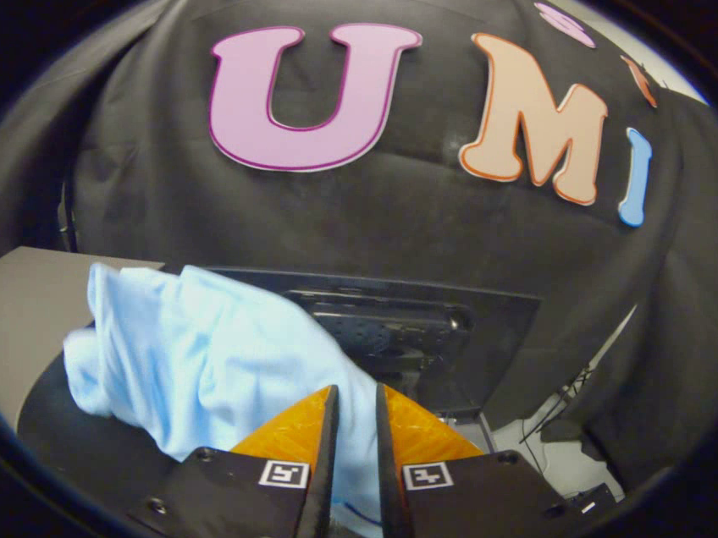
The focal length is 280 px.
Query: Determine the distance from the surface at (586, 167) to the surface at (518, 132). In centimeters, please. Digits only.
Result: 17
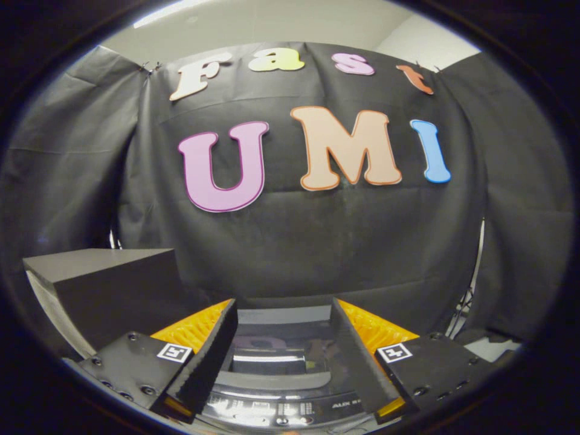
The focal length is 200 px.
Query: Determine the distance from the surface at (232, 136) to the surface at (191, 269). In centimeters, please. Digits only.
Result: 51
